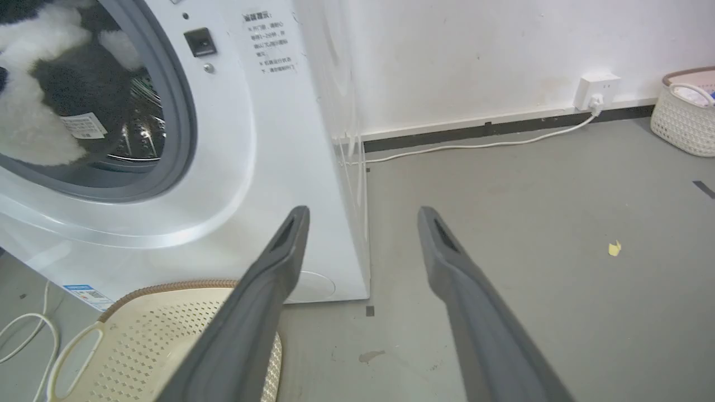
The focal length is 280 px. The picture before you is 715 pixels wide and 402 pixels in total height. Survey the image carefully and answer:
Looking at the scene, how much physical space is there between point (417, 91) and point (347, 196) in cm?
55.1

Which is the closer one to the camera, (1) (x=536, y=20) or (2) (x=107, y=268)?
(2) (x=107, y=268)

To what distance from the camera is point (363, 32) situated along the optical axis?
0.711 m

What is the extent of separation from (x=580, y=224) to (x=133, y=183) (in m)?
0.882

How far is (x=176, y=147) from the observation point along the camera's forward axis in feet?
1.121

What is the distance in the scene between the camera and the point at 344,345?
0.538 m

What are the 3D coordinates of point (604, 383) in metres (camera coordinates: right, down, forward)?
(0.392, 0.260, 0.420)

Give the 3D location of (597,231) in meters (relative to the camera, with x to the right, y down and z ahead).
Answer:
(0.547, 0.026, 0.618)

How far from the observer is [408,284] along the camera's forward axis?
0.605 meters

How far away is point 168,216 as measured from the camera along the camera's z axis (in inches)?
16.42

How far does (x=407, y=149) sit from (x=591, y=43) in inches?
22.89

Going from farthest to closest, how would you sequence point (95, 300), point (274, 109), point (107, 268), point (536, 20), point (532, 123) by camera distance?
point (532, 123) > point (536, 20) > point (95, 300) > point (107, 268) > point (274, 109)

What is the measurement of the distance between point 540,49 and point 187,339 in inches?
43.60

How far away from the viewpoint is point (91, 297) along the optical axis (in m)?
0.548

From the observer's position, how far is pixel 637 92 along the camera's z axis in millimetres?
820

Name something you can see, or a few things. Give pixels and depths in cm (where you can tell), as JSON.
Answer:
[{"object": "washing machine", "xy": [267, 167], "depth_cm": 34.0}, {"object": "yellow scrap", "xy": [614, 249], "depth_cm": 58.2}, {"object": "toy", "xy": [34, 111]}, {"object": "wall socket", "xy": [597, 90], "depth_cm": 83.0}]

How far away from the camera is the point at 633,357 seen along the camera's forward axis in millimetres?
437

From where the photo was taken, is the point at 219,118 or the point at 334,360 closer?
the point at 219,118
